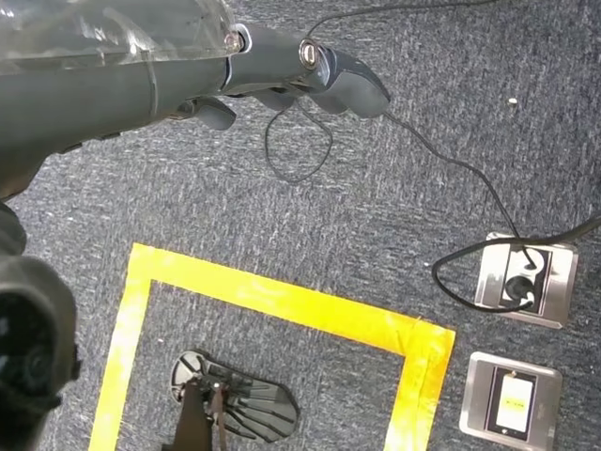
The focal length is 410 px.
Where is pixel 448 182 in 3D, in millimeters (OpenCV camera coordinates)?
(209, -61, 582)

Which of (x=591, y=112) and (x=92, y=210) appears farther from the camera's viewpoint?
(x=92, y=210)

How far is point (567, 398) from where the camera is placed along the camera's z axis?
52.5 cm

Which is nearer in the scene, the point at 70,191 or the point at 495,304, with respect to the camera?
the point at 495,304

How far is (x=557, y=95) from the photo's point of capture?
55.3 cm

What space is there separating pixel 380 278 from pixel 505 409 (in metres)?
0.23

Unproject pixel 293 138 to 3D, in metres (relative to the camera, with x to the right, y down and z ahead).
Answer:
(-0.012, -0.139, 0.648)

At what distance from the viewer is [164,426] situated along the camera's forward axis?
2.238 ft

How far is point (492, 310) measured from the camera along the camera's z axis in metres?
0.48

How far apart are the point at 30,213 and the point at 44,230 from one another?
0.170 ft

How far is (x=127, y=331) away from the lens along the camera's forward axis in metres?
0.71

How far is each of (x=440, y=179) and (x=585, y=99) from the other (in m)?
0.21

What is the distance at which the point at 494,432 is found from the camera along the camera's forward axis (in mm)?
541

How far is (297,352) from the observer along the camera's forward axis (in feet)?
2.04

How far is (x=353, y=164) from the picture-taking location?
619 millimetres

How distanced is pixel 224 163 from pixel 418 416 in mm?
484

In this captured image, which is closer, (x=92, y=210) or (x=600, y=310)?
(x=600, y=310)

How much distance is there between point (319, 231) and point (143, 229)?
325 millimetres

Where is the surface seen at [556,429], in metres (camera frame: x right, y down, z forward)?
(0.324, 0.259, 0.526)

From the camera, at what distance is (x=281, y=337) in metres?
0.63

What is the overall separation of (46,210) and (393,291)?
67.8 cm
